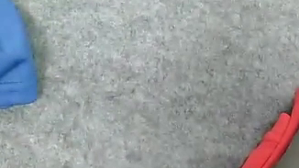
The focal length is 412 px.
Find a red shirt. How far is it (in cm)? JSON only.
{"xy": [258, 167], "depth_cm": 31.7}
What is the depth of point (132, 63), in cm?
33.0
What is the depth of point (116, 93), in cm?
32.6
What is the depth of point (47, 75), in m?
0.320
